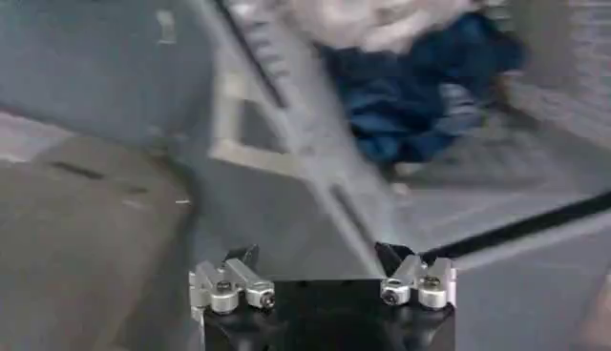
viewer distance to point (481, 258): 16.0 inches
